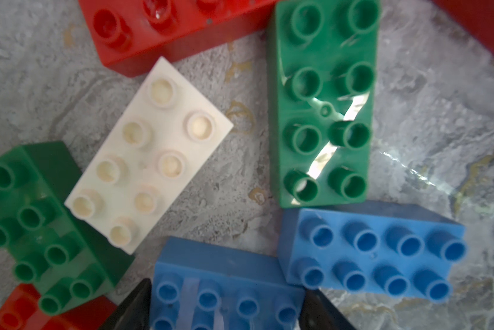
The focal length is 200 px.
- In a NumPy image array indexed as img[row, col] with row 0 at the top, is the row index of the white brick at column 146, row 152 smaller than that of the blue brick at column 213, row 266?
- Yes.
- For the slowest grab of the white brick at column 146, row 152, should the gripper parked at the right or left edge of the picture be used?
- Right.
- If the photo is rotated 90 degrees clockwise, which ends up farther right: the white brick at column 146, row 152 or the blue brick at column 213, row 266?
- The white brick.
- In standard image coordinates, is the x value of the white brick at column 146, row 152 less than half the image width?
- Yes.
